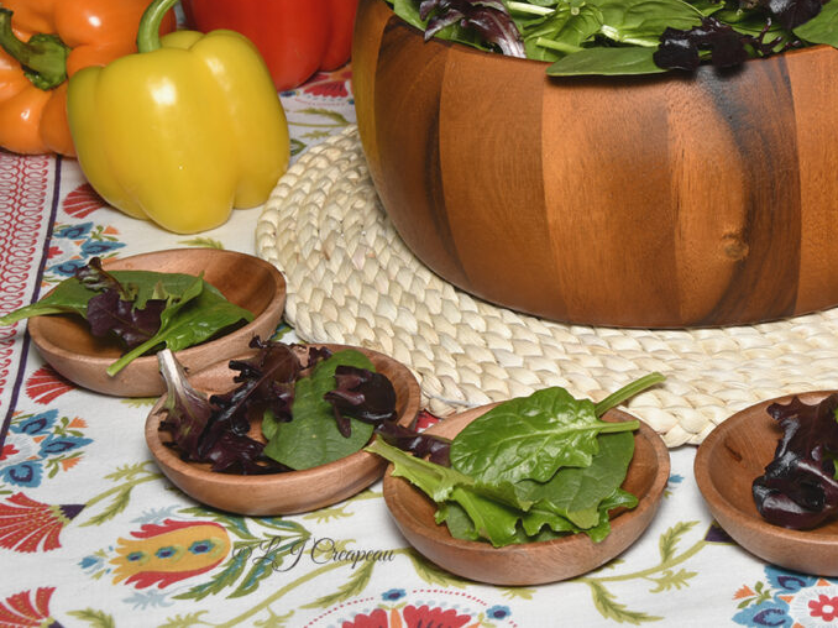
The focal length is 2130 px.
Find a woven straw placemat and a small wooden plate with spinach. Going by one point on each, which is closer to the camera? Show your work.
Woven straw placemat: pixel (572, 357), depth ≈ 84.7 cm
Small wooden plate with spinach: pixel (532, 553), depth ≈ 72.9 cm
Compare the depths: 72.9 < 84.7
Closer to the camera: small wooden plate with spinach
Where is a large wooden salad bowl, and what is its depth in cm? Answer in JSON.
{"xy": [691, 168], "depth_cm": 79.3}
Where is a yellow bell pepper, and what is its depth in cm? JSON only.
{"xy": [181, 124], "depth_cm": 97.6}
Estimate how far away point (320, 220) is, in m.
0.961
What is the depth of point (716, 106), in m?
0.788
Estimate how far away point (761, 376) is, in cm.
82.9
